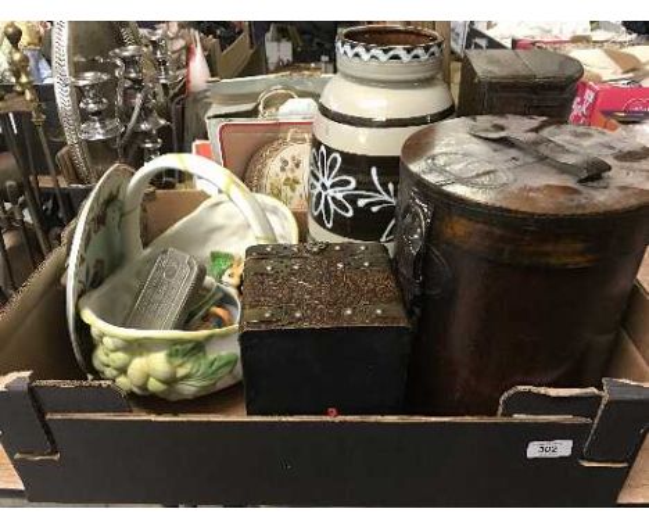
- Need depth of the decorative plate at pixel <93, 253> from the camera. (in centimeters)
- 113.0 cm
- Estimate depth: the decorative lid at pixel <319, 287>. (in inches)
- 38.1 in
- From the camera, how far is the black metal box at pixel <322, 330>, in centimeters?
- 91.9 cm
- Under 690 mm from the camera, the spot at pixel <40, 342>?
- nope
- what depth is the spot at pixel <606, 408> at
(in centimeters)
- 91.6 cm
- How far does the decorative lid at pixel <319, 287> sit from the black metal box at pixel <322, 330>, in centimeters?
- 6.4 cm
